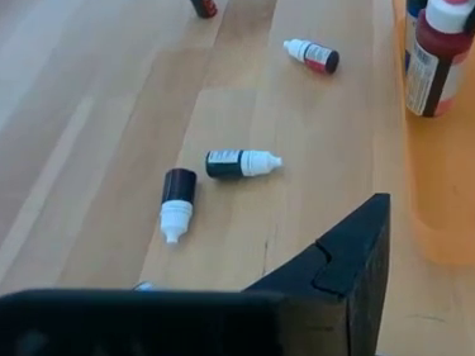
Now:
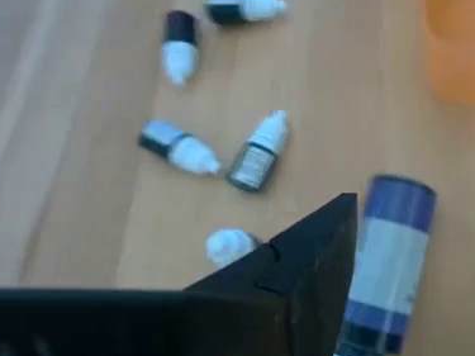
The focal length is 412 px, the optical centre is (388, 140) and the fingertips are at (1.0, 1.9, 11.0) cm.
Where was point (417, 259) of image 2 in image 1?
out of view
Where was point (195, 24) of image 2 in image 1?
[195, 180]
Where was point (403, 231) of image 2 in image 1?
out of view
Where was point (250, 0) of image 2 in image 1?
[247, 158]
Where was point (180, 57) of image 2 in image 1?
[176, 216]
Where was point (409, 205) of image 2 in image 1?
out of view
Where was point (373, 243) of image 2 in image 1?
out of view
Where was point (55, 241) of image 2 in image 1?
out of view
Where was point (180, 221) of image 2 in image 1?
out of view
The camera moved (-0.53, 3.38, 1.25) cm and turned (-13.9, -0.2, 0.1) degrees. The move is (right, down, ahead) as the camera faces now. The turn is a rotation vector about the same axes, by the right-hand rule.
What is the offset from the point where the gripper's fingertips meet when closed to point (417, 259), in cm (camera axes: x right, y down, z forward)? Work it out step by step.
Same point in image 1: out of view, so can't triangulate
Estimated depth: about 18.3 cm
Right of the camera = (x - centre x) * depth / focal length = (417 - 388) * 18.3 / 412 = 1.3 cm
Down from the camera = (y - centre y) * depth / focal length = (259 - 140) * 18.3 / 412 = 5.3 cm
Offset = (right, down, depth) - fingertips = (1.3, 5.3, 18.3) - (1.0, 1.9, 11.0) = (0.3, 3.4, 7.3) cm
Is that point where the fingertips would close? no
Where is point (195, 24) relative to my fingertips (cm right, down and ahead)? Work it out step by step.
Same point in image 1: (195, 180)
Lens distortion: small
With the camera's turn undone = (195, 180) rotated by (13.9, 0.2, -0.1) degrees = (196, 80)
Shift in y = 80 - 24 = 56 px
Pixels from centre = 80 - 140 = -60 px
Depth = (focal length * move down - pixels from centre * move ahead) / shift = (412 * 3.38 - (-60) * 1.25) / 56 = (1392.56 - (-75)) / 56 = 1467.56 / 56 = 26.2 cm
Right of the camera: about -12.4 cm
Down from the camera: about -7.4 cm
Offset = (right, down, depth) - fingertips = (-12.4, -7.4, 26.2) - (1.0, 1.9, 11.0) = (-13.4, -9.3, 15.2) cm
Is that point where the fingertips would close? no
